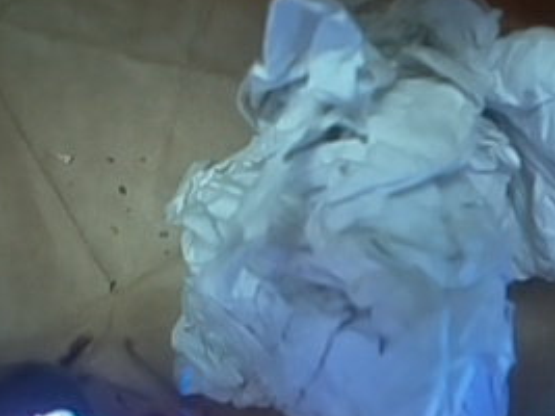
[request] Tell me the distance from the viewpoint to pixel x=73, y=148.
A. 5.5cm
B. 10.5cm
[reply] B.
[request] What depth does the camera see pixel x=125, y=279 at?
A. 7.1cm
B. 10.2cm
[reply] B.
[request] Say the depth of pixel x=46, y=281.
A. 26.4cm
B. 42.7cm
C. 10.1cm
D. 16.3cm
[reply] C.
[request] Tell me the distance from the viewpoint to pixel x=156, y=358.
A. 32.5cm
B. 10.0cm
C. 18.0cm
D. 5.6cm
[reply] B.
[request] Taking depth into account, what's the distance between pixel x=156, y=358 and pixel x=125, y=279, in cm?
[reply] 1.2cm
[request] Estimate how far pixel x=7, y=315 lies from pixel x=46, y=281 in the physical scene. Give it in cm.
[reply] 0.7cm
